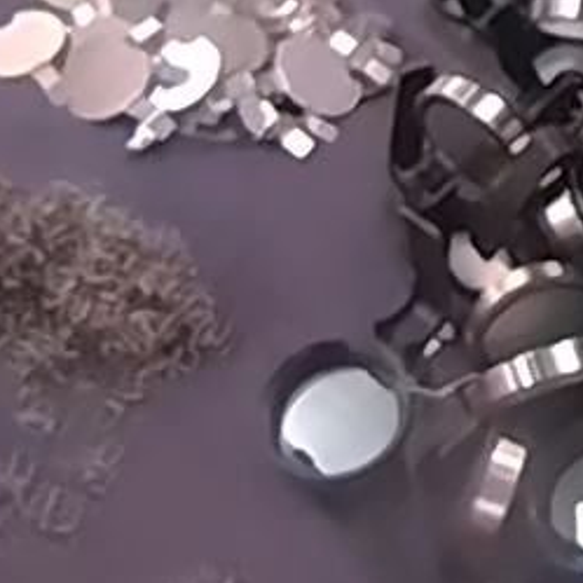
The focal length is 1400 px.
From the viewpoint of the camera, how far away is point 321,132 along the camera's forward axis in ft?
2.75

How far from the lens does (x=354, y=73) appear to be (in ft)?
2.83

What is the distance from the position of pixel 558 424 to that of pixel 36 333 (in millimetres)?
261

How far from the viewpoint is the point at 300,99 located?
0.84 metres

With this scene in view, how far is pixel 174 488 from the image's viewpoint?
63.2 cm

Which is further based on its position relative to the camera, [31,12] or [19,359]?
[31,12]

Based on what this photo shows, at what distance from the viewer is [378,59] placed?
0.87 m

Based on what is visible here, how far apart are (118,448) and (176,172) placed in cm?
21.2

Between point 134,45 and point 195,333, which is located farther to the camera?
point 134,45

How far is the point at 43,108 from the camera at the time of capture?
828 millimetres

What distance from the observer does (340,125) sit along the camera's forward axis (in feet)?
2.76

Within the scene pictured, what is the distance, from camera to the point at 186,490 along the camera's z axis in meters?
0.63

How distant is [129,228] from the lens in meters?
0.69

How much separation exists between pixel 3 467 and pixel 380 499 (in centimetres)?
17.4

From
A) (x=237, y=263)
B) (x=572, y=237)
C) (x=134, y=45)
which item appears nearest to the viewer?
(x=572, y=237)

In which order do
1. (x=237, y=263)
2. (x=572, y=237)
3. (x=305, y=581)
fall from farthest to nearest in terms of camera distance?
1. (x=237, y=263)
2. (x=572, y=237)
3. (x=305, y=581)

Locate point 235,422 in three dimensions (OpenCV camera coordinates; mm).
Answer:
(-26, 60, 646)

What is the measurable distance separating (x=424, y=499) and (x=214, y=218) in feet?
0.84

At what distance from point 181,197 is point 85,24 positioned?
14.9 centimetres

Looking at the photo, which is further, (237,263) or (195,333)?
(237,263)

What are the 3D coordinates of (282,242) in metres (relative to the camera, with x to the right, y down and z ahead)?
(-0.005, -0.027, 0.781)

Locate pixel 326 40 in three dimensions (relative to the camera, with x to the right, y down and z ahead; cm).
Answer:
(2.2, -15.4, 87.2)

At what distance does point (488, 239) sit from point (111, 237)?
0.18 m
